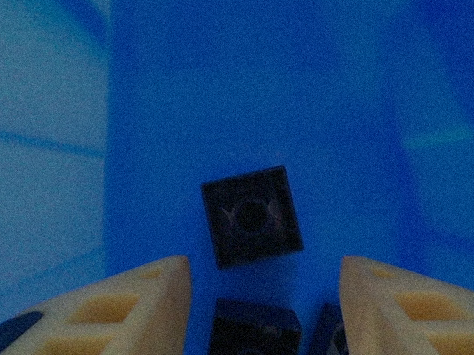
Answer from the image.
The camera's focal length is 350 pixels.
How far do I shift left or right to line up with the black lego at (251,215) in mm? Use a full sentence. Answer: Measured left/right from the fingertips, the black lego at (251,215) sits 5mm to the left.
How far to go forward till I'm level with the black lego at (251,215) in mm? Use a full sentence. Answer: Along the gripper's pointing direction, the black lego at (251,215) lies ahead of the fingertips by 39mm.
